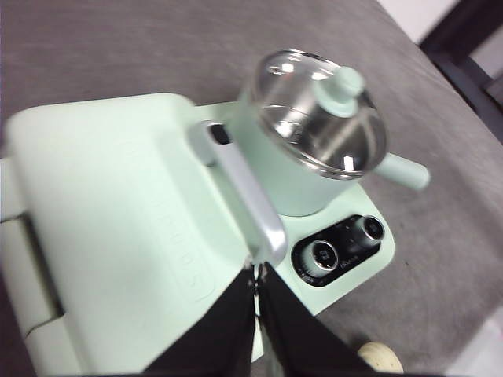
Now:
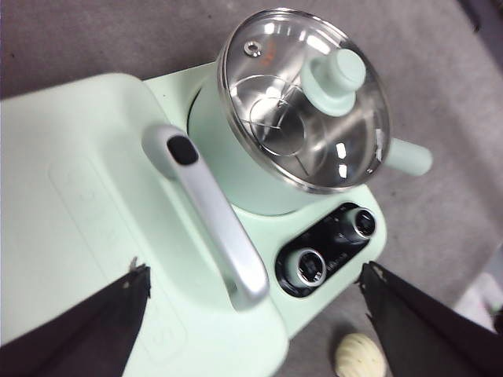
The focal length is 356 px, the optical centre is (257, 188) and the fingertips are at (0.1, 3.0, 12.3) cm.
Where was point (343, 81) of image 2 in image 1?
[346, 87]
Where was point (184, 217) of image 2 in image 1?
[217, 196]
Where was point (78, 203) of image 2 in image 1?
[137, 172]
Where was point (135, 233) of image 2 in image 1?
[178, 201]
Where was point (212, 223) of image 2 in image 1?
[243, 189]
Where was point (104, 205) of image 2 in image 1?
[157, 176]
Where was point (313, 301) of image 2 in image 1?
[328, 291]
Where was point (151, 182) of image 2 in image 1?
[192, 168]
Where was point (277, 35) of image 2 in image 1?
[291, 72]
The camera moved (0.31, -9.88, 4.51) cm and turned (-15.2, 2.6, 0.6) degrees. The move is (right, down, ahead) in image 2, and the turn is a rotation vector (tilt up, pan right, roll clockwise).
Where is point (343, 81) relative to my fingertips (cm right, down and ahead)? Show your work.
Match in image 1: (346, 87)
Lens distortion: small
Without the rotation = (346, 87) rotated by (15.2, -2.6, -0.6) degrees = (337, -25)
Parallax in y = -25 - 81 = -106 px
Pixels from centre = -25 - 188 = -213 px
Depth = (focal length * move down - pixels from centre * move ahead) / parallax = (356 * (-9.88) - (-213) * 4.51) / (-106) = (-3517.28 - (-960.63)) / (-106) = -2556.65 / (-106) = 24.1 cm
Right of the camera = (x - centre x) * depth / focal length = (343 - 257) * 24.1 / 356 = 5.8 cm
Down from the camera = (y - centre y) * depth / focal length = (81 - 188) * 24.1 / 356 = -7.2 cm
Offset = (right, down, depth) - fingertips = (5.8, -7.2, 24.1) - (0.1, 3.0, 12.3) = (5.7, -10.2, 11.8) cm
Between the fingers? no
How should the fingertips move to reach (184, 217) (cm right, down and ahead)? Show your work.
Match in image 1: (217, 196)
Lens distortion: small
Without the rotation = (217, 196) rotated by (15.2, -2.6, -0.6) degrees = (199, 100)
Parallax in y = 100 - 217 = -117 px
Pixels from centre = 100 - 188 = -88 px
Depth = (focal length * move down - pixels from centre * move ahead) / parallax = (356 * (-9.88) - (-88) * 4.51) / (-117) = (-3517.28 - (-396.88)) / (-117) = -3120.4 / (-117) = 26.7 cm
Right of the camera = (x - centre x) * depth / focal length = (184 - 257) * 26.7 / 356 = -5.5 cm
Down from the camera = (y - centre y) * depth / focal length = (217 - 188) * 26.7 / 356 = 2.2 cm
Offset = (right, down, depth) - fingertips = (-5.5, 2.2, 26.7) - (0.1, 3.0, 12.3) = (-5.6, -0.8, 14.4) cm
Between the fingers? no
